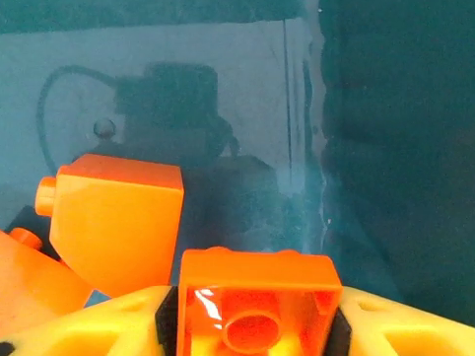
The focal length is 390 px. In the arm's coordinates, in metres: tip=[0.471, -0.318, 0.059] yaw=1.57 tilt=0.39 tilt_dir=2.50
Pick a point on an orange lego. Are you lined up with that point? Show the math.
Orange lego: at (259, 272)
Where the gripper would land: (249, 304)
Error right in the picture ≈ -0.001 m
Error up in the picture ≈ 0.015 m
Picture right, in the arm's axes = (cos(yaw), sin(yaw)) = (cos(1.57), sin(1.57)) = (0.001, 1.000)
Picture up, in the arm's axes = (-sin(yaw), cos(yaw)) = (-1.000, 0.001)
Move = error right × picture right + error up × picture up = -0.001 × (0.001, 1.000) + 0.015 × (-1.000, 0.001) = (-0.015, -0.001) m
New position = tip + move = (0.471, -0.318) + (-0.015, -0.001) = (0.456, -0.319) m
Length of the move = √((-0.015)² + (-0.001)²) = 0.015 m
Lined up (within 0.02 m)? 0.015 < 0.02, so yes
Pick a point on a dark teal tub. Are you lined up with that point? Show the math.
Dark teal tub: at (407, 121)
Where the gripper would land: (249, 304)
Error right in the picture ≈ 0.042 m
Error up in the picture ≈ 0.042 m
Picture right, in the arm's axes = (cos(yaw), sin(yaw)) = (cos(1.57), sin(1.57)) = (0.001, 1.000)
Picture up, in the arm's axes = (-sin(yaw), cos(yaw)) = (-1.000, 0.001)
Move = error right × picture right + error up × picture up = 0.042 × (0.001, 1.000) + 0.042 × (-1.000, 0.001) = (-0.042, 0.042) m
New position = tip + move = (0.471, -0.318) + (-0.042, 0.042) = (0.429, -0.276) m
Length of the move = √((-0.042)² + 0.042²) = 0.059 m
Lined up (within 0.02 m)? 0.059 ≥ 0.02, so no
